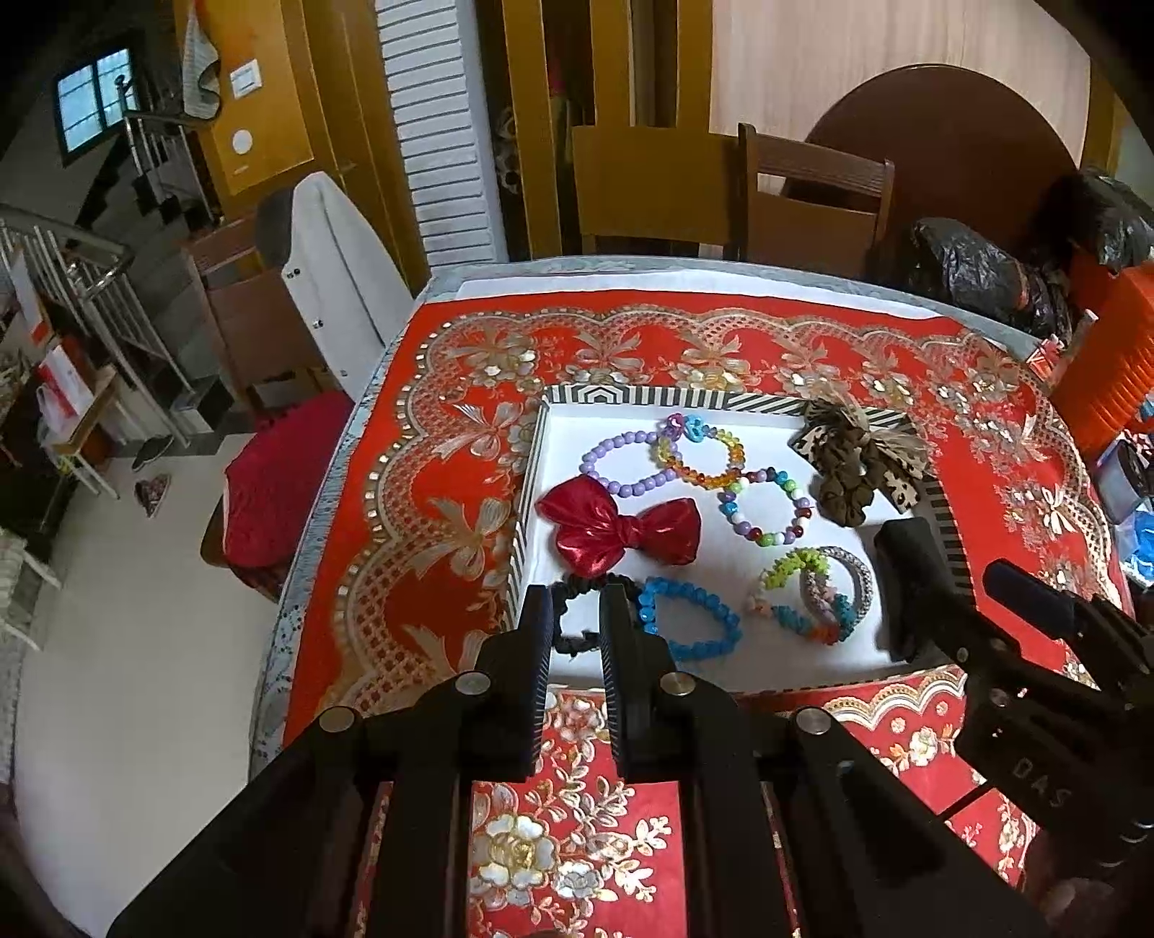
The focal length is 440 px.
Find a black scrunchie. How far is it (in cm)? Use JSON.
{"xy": [570, 587], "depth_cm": 27.9}
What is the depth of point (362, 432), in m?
0.386
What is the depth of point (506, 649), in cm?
9.1
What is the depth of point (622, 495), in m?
0.325
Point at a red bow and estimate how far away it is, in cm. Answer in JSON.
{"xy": [595, 535], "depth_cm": 28.7}
